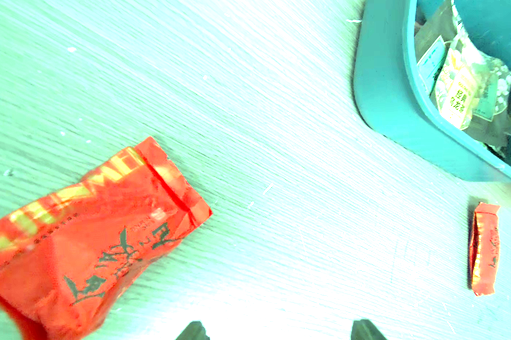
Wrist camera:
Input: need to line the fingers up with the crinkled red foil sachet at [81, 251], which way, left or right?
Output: left
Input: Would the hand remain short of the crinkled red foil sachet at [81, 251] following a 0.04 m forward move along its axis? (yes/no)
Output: no
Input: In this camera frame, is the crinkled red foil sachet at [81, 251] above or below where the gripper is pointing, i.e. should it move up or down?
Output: up
